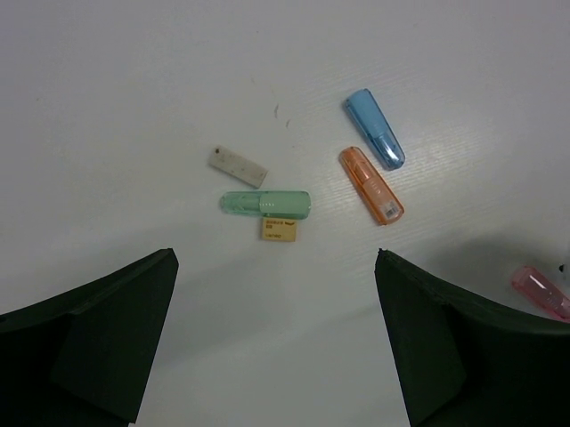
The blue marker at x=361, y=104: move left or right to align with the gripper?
Left.

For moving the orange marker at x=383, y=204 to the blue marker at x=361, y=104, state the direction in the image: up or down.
Up.

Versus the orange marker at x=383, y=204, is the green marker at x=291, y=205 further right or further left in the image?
Left.

